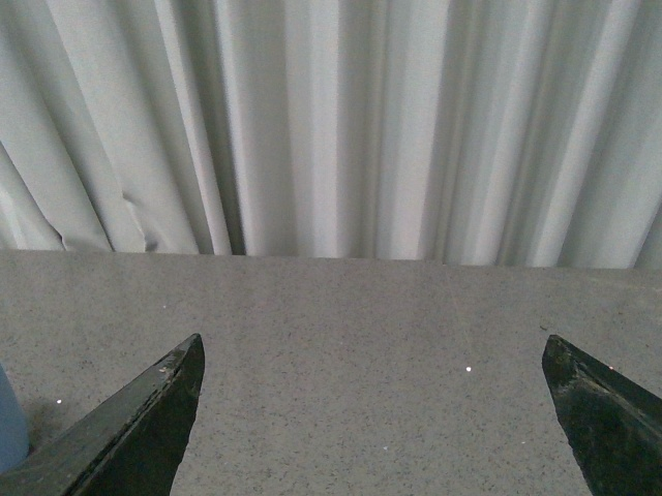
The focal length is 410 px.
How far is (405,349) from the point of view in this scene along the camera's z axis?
0.50 metres

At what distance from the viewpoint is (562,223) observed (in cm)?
65.0

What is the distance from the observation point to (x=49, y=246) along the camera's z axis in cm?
71.1

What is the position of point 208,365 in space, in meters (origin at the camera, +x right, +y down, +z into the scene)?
(-0.144, 0.131, 0.480)

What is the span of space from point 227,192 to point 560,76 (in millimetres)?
524

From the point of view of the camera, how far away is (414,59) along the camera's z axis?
0.55 metres

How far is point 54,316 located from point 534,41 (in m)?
0.73

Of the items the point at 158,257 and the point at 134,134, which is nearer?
the point at 134,134

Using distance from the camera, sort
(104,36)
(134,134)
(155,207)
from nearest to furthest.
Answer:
(104,36) → (134,134) → (155,207)

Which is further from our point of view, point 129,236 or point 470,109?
point 129,236

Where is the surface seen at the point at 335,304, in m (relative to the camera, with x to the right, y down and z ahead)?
(0.006, 0.072, 0.580)

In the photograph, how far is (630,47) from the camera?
52.7 centimetres

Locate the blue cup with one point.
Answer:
[11, 428]

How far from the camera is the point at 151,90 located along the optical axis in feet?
1.91

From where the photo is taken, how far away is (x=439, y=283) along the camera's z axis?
0.62 m

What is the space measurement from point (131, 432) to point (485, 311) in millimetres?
553

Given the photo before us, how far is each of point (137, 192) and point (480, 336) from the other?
552 millimetres

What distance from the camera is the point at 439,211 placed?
0.68 m
